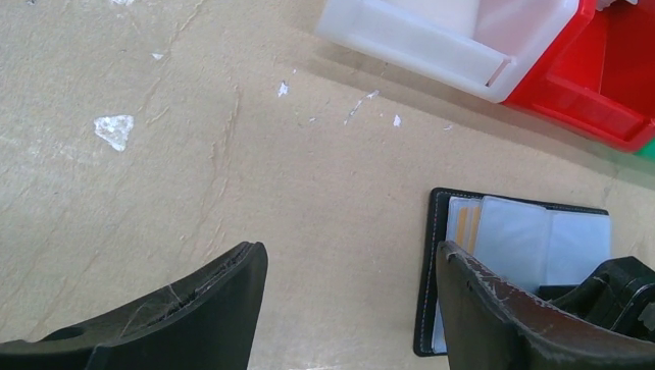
measured depth of pixel column 374, row 38:
0.223 m
measured depth of pixel column 534, row 287:
0.282 m
measured depth of pixel column 397, row 74:
0.266 m
measured depth of pixel column 273, row 78:
0.242 m
measured depth of pixel column 309, row 17:
0.249 m
measured depth of pixel column 303, row 150:
0.246 m
depth to pixel column 120, row 3:
0.220 m
